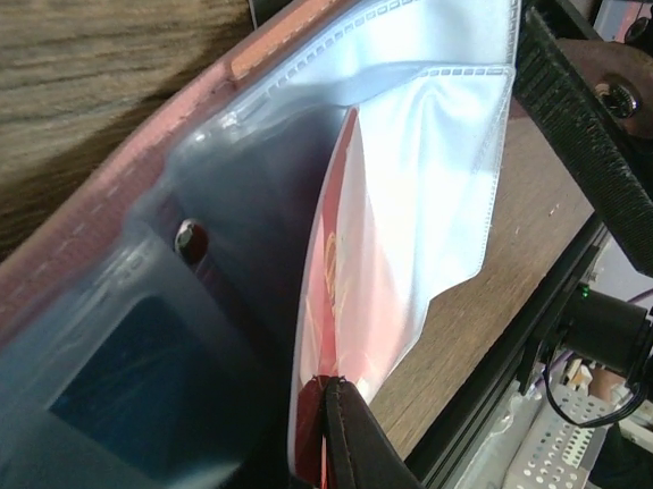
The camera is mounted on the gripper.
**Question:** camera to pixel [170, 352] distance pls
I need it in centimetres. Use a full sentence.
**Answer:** The range from the camera to pixel [170, 352] is 7 centimetres.

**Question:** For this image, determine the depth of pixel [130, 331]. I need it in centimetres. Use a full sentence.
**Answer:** Along the camera's viewing axis, pixel [130, 331] is 6 centimetres out.

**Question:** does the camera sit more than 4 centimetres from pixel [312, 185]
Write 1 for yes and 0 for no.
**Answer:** 1

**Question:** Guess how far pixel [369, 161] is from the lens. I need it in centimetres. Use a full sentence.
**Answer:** Looking through the camera, pixel [369, 161] is about 9 centimetres away.

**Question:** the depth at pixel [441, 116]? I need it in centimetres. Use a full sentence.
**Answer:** Pixel [441, 116] is at a depth of 9 centimetres.

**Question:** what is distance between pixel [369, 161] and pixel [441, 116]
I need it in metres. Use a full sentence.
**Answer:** The segment joining pixel [369, 161] and pixel [441, 116] has a length of 0.02 metres.

